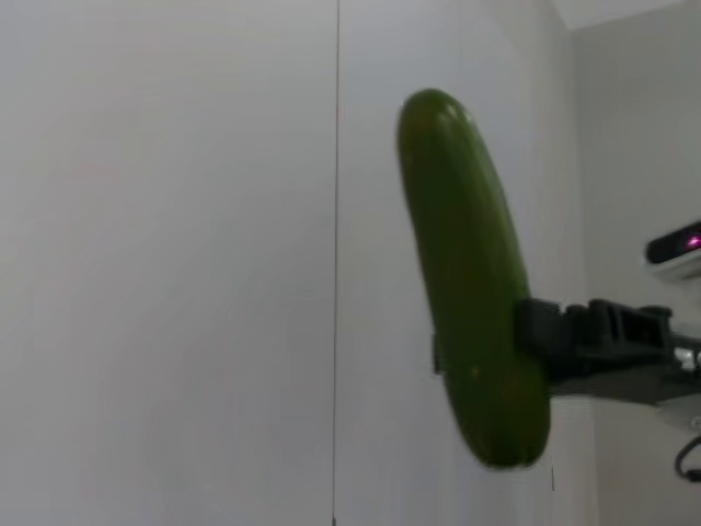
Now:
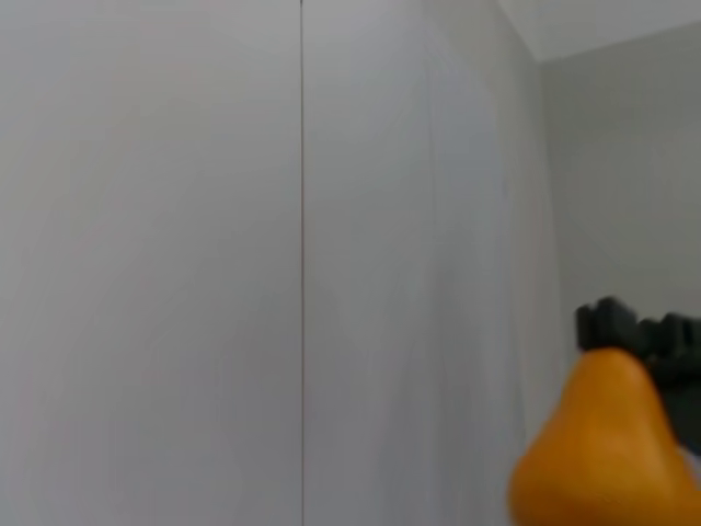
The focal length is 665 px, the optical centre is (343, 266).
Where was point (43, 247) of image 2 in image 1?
[91, 208]
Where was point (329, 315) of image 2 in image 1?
[361, 282]
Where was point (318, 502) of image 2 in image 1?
[348, 465]
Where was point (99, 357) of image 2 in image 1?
[143, 318]
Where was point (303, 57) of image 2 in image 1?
[340, 20]
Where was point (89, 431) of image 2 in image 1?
[134, 389]
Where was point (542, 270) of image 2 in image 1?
[568, 241]
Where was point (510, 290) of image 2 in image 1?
[537, 262]
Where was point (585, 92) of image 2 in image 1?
[618, 60]
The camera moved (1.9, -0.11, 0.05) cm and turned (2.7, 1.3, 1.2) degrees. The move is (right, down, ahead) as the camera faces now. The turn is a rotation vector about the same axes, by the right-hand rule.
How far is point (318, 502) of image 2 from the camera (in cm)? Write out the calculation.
In image 1: (348, 465)
Lens distortion: small
Without the rotation = (348, 465) rotated by (-2.7, -1.3, -1.2) degrees = (337, 500)
Shift in x = 337 - 318 = 19 px
Pixels from centre = 337 - 343 = -6 px
Depth = (focal length * move right - pixels from centre * move ahead) / shift = (665 * 1.9 - (-6) * 0.05) / 19 = (1263.5 - (-0.3)) / 19 = 1263.8 / 19 = 66.5 cm
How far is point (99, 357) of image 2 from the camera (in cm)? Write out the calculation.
In image 1: (143, 318)
Lens distortion: small
Without the rotation = (143, 318) rotated by (-2.7, -1.3, -1.2) degrees = (127, 355)
Shift in x = 127 - 99 = 28 px
Pixels from centre = 127 - 343 = -216 px
Depth = (focal length * move right - pixels from centre * move ahead) / shift = (665 * 1.9 - (-216) * 0.05) / 28 = (1263.5 - (-10.8)) / 28 = 1274.3 / 28 = 45.5 cm
